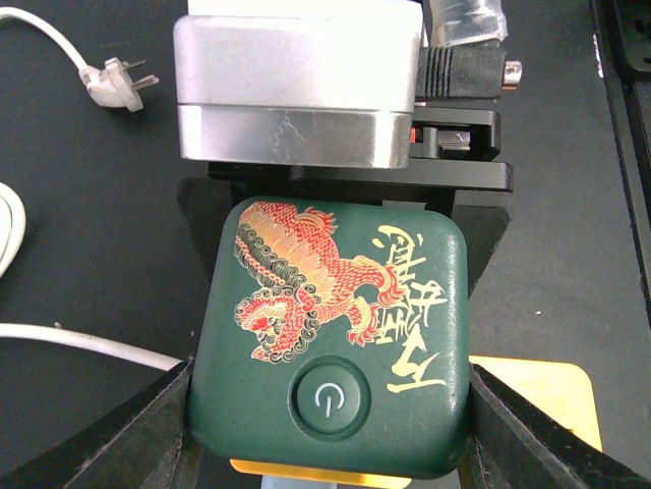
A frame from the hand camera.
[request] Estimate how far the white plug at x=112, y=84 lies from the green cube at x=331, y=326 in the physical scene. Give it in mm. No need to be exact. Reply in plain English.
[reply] The distance is about 259mm.
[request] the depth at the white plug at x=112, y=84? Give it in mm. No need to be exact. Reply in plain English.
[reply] 260mm or so.
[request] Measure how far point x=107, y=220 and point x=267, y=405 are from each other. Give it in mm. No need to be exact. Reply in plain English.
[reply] That's roughly 223mm.
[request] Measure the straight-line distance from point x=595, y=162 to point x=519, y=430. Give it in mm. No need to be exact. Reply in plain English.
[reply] Estimated: 269mm.
